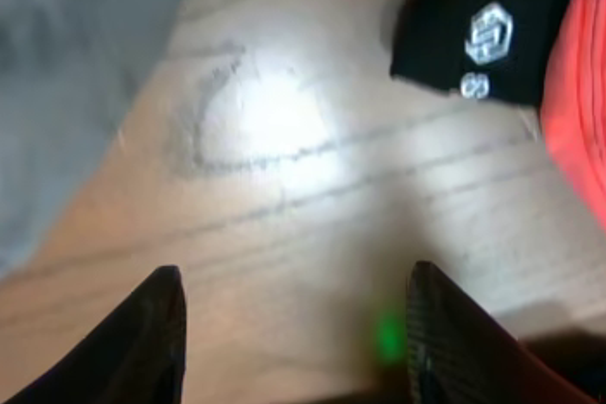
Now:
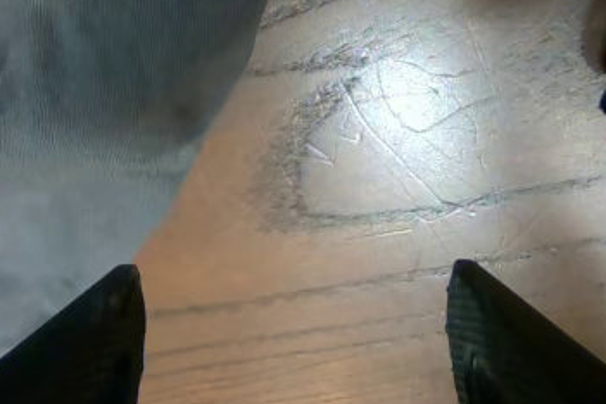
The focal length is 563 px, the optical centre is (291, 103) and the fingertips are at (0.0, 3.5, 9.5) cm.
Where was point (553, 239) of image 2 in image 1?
[373, 173]
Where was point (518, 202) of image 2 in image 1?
[349, 148]
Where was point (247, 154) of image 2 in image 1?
[159, 119]
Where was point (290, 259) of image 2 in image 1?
[190, 201]
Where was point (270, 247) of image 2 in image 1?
[174, 192]
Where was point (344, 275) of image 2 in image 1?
[230, 212]
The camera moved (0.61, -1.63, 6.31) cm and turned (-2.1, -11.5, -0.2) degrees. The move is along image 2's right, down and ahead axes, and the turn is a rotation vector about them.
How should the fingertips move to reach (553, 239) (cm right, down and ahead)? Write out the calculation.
Same point in image 1: (373, 173)
Lens distortion: small
With the camera's turn undone = (373, 173) rotated by (2.1, 11.5, 0.2) degrees = (493, 156)
Parallax in y = 156 - 239 = -83 px
Pixels from centre = 156 - 103 = 53 px
Depth = (focal length × move down - pixels from centre × move ahead) / parallax = (563 × (-1.63) - 53 × 6.31) / (-83) = (-917.69 - 334.43) / (-83) = -1252.12 / (-83) = 15.1 cm
Right of the camera = (x - centre x) × depth / focal length = (553 - 291) × 15.1 / 563 = 7.0 cm
Down from the camera = (y - centre y) × depth / focal length = (239 - 103) × 15.1 / 563 = 3.6 cm
Offset = (right, down, depth) - fingertips = (7.0, 3.6, 15.1) - (0.0, 3.5, 9.5) = (7.0, 0.1, 5.6) cm
Is that point where the fingertips would close? no
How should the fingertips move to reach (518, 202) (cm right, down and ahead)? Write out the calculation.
Same point in image 1: (349, 148)
Lens distortion: small
With the camera's turn undone = (349, 148) rotated by (2.1, 11.5, 0.2) degrees = (467, 129)
Parallax in y = 129 - 202 = -73 px
Pixels from centre = 129 - 103 = 26 px
Depth = (focal length × move down - pixels from centre × move ahead) / parallax = (563 × (-1.63) - 26 × 6.31) / (-73) = (-917.69 - 164.06) / (-73) = -1081.75 / (-73) = 14.8 cm
Right of the camera = (x - centre x) × depth / focal length = (518 - 291) × 14.8 / 563 = 6.0 cm
Down from the camera = (y - centre y) × depth / focal length = (202 - 103) × 14.8 / 563 = 2.6 cm
Offset = (right, down, depth) - fingertips = (6.0, 2.6, 14.8) - (0.0, 3.5, 9.5) = (6.0, -0.9, 5.3) cm
Is that point where the fingertips would close? no
